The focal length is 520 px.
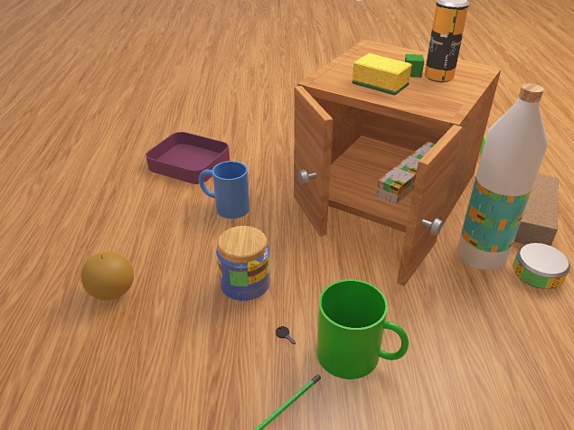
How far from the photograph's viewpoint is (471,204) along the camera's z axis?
0.846 meters

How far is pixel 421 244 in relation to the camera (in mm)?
842

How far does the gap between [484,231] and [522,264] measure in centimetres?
8.6

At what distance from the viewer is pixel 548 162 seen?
116.2 centimetres

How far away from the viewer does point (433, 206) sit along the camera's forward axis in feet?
2.681

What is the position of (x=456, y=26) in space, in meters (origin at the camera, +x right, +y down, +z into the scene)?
(0.284, -0.314, 0.865)

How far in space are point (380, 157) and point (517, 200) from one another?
0.401 metres

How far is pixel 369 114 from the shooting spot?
1187 mm

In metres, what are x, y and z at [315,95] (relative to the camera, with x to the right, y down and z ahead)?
(0.051, -0.208, 0.910)

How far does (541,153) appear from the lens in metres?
0.747

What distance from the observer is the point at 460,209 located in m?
1.020

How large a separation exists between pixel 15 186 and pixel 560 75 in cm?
151.5

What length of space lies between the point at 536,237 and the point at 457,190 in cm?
16.8

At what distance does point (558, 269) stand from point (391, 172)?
35.4 cm

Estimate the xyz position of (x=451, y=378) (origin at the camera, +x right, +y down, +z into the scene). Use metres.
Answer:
(0.229, 0.226, 0.704)

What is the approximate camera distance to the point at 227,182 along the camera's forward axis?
947mm

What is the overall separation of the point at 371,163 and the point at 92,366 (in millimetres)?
684

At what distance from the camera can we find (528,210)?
933 millimetres
